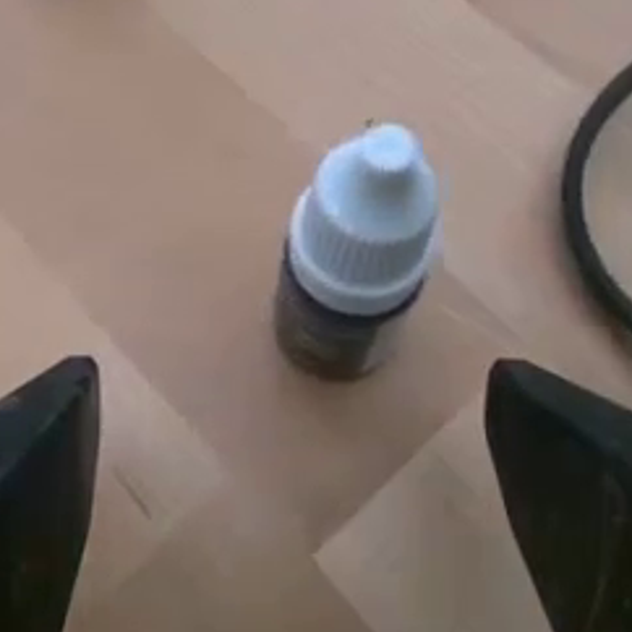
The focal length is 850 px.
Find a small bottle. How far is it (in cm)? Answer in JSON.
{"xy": [366, 212], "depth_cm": 9.2}
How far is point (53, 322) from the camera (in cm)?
13.2
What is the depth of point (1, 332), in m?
0.131
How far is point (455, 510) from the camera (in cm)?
11.9
